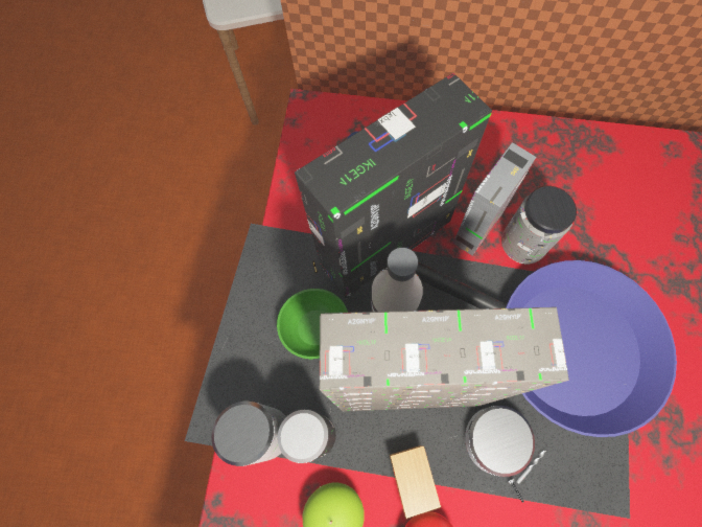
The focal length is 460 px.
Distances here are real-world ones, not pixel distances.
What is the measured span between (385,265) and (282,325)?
0.170 m

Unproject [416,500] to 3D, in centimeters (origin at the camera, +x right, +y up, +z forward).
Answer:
(7.8, -28.2, 54.2)

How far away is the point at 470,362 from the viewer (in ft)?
1.102

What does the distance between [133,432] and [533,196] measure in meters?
1.329

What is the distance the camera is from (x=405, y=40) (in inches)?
30.27

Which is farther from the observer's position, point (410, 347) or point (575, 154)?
point (575, 154)

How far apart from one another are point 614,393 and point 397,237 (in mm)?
375

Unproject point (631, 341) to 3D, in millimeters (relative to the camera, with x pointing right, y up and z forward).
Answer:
(408, -113, 634)

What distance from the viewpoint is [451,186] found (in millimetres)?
582

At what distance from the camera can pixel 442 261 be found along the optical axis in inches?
27.28

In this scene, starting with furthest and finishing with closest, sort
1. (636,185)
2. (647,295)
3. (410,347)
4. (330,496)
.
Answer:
(636,185) → (647,295) → (330,496) → (410,347)

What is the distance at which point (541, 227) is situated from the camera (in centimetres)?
57.8

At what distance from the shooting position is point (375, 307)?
1.810ft

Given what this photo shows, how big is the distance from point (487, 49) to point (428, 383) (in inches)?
25.36

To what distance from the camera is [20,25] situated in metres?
1.979

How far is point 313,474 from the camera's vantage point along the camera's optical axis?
0.599 m

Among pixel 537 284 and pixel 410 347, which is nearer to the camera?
pixel 410 347
